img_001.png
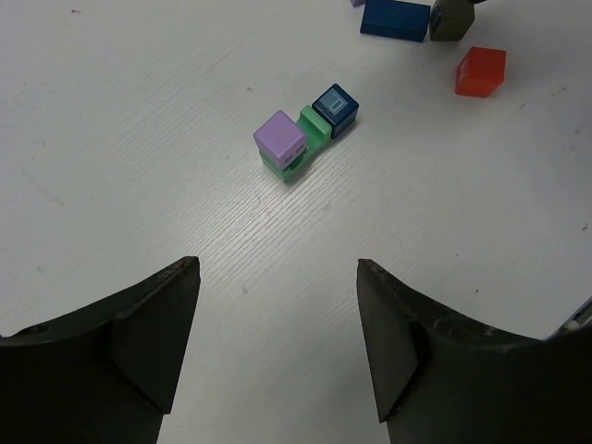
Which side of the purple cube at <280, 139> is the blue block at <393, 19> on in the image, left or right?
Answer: right
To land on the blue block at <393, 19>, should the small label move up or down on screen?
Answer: up
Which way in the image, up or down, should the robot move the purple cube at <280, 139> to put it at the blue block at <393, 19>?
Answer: up
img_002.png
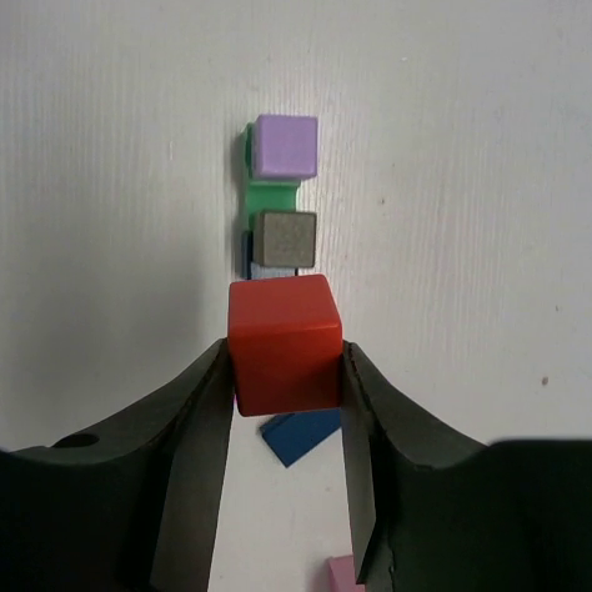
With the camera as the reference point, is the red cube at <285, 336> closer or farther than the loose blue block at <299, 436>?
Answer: closer
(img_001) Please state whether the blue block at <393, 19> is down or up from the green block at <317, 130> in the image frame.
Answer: up
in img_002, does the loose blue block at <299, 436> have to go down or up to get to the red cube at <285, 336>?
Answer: up
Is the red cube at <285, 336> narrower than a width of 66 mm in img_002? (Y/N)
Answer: Y
